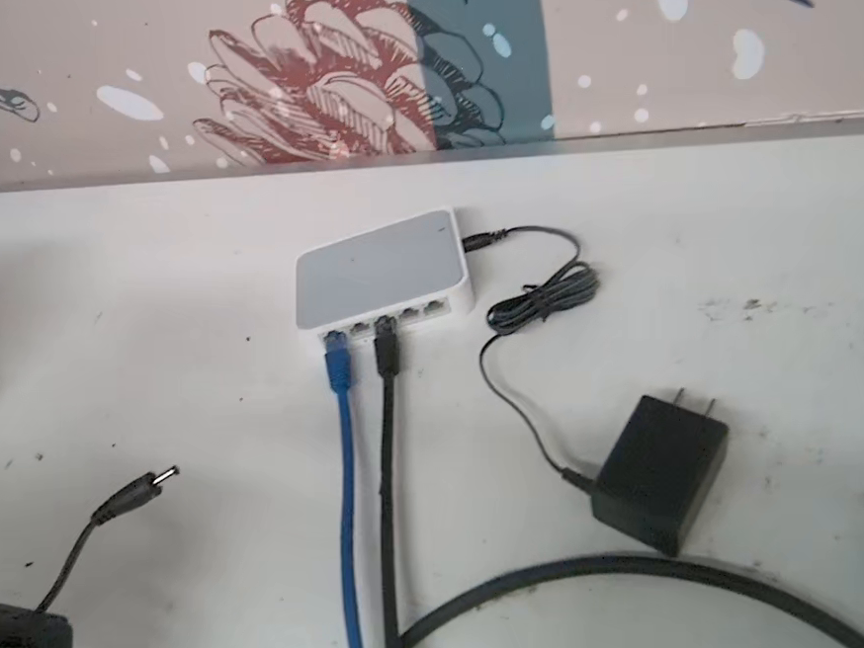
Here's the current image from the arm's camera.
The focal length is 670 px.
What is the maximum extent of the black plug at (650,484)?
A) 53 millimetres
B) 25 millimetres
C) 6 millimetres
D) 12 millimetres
A

